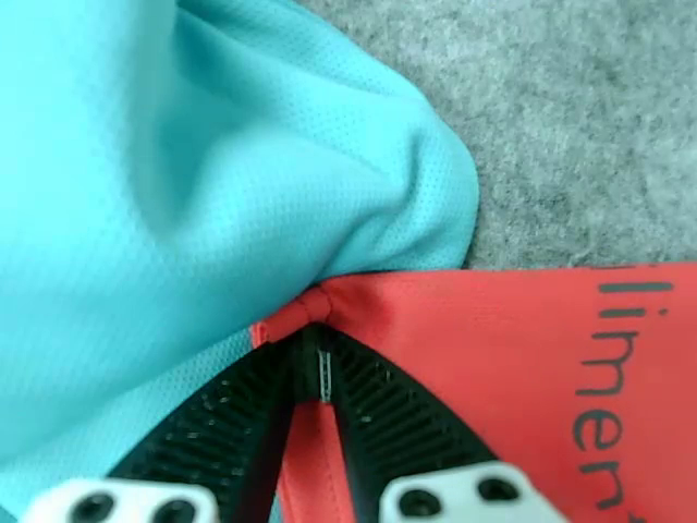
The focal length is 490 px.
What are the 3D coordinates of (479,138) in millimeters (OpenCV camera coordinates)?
(39, -31, 133)

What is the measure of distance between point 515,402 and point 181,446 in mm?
79

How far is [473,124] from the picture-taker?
0.13 meters

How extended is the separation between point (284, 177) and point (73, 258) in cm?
4.4

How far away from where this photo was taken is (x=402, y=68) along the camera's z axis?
0.13 meters

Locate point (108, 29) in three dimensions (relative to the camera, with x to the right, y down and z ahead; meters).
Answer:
(-0.042, -0.041, 0.091)

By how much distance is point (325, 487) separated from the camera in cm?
12.3

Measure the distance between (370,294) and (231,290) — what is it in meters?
0.03

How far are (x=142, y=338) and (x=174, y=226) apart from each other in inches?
1.04

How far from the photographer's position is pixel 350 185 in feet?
0.38

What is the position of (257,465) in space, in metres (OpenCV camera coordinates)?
(-0.014, 0.036, 0.086)

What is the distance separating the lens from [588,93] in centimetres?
13.3

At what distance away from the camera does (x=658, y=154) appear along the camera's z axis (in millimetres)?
133

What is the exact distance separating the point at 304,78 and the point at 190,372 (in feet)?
0.25

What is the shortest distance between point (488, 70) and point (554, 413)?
0.293 ft

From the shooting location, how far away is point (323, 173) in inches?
4.41

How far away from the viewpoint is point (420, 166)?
0.12 metres

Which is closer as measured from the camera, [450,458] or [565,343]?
[450,458]

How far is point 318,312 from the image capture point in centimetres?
11.8

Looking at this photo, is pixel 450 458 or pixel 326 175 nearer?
pixel 450 458

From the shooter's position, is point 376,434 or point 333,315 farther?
point 333,315
